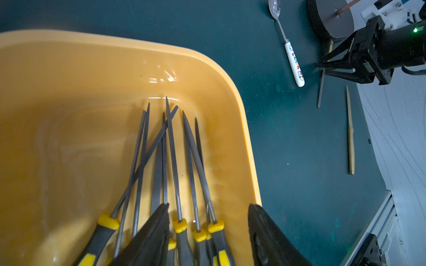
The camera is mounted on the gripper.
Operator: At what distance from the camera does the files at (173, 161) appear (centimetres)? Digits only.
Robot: 15.2
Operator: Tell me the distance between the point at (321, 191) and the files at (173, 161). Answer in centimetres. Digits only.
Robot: 29.1
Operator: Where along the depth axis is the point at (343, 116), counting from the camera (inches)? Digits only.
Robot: 14.5
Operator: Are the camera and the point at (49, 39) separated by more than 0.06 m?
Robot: yes
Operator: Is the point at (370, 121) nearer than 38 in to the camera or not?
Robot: yes
